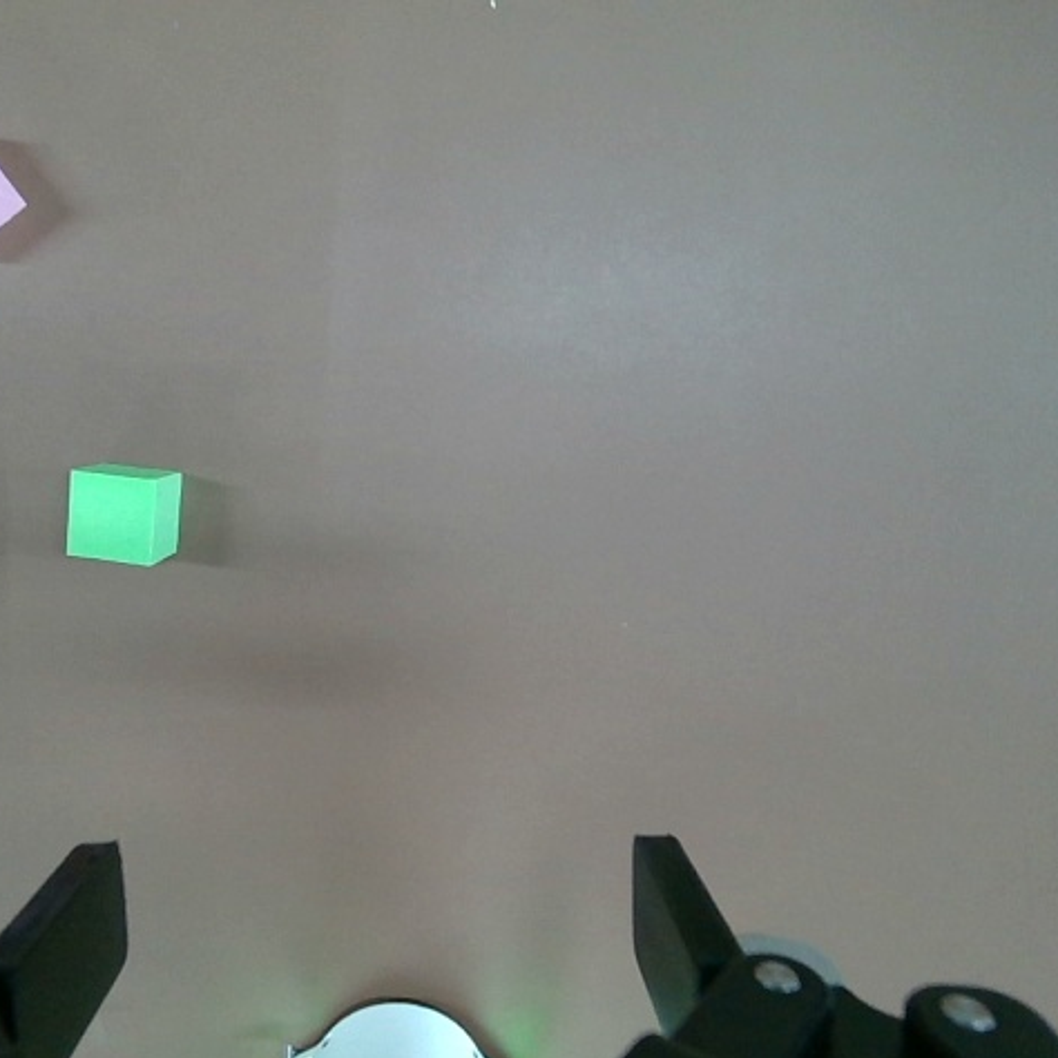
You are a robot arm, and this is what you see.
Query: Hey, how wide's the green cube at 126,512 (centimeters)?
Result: Approx. 7.5 centimeters
